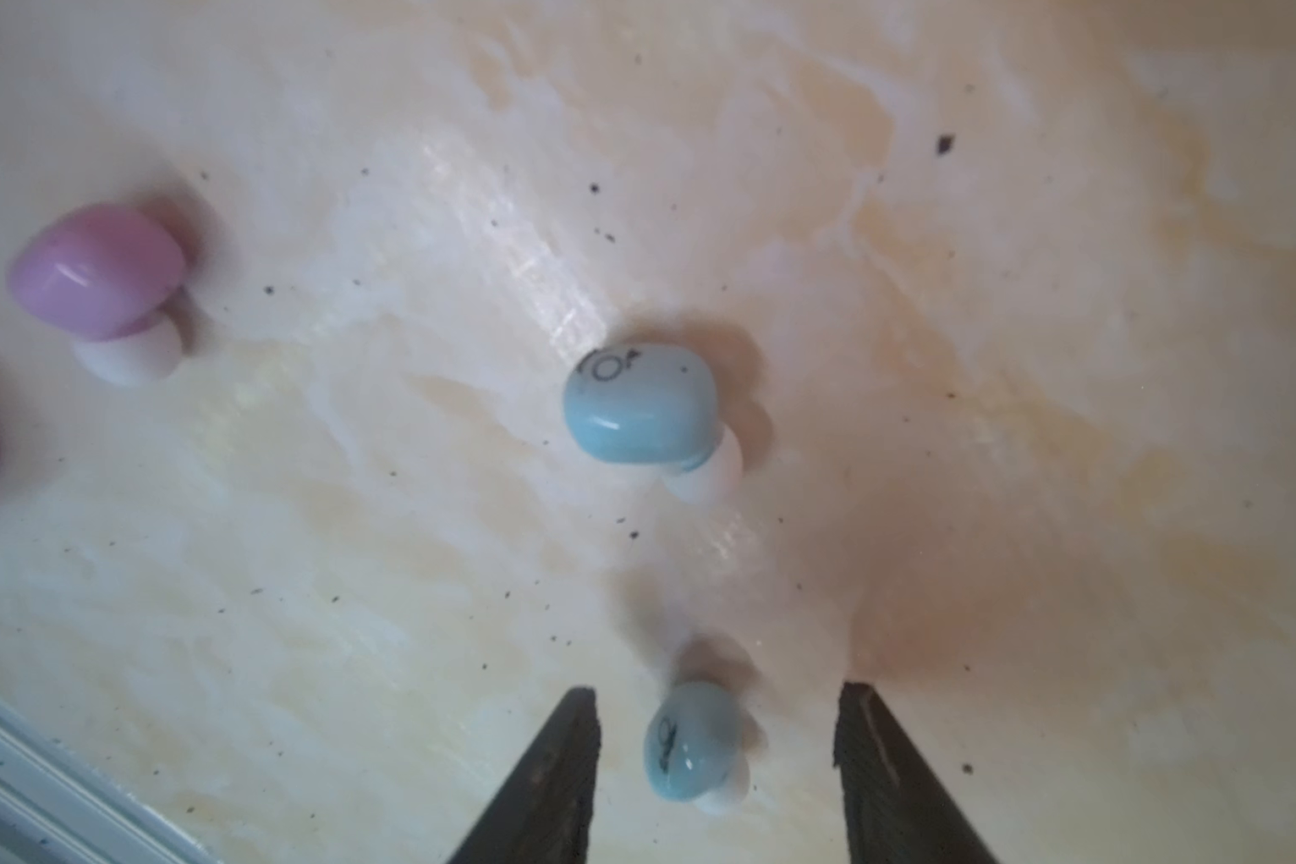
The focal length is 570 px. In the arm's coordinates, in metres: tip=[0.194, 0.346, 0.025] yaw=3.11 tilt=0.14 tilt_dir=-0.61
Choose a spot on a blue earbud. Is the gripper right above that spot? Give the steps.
Blue earbud: pixel (690, 745)
Going straight down, the gripper lands at: (724, 658)
Gap right in the picture ≈ -0.005 m
Gap up in the picture ≈ -0.008 m
Picture right, in the arm's axes = (cos(yaw), sin(yaw)) = (cos(3.11), sin(3.11)) = (-1.000, 0.032)
Picture up, in the arm's axes = (-sin(yaw), cos(yaw)) = (-0.032, -1.000)
Move = gap right × picture right + gap up × picture up = -0.005 × (-1.000, 0.032) + (-0.008) × (-0.032, -1.000) = (0.005, 0.008) m
Target = tip + move = (0.194, 0.346) + (0.005, 0.008) = (0.199, 0.354) m
Distance to move = √(0.005² + 0.008²) = 0.009 m
Lined up (within 0.02 m)? 0.009 < 0.02, so yes
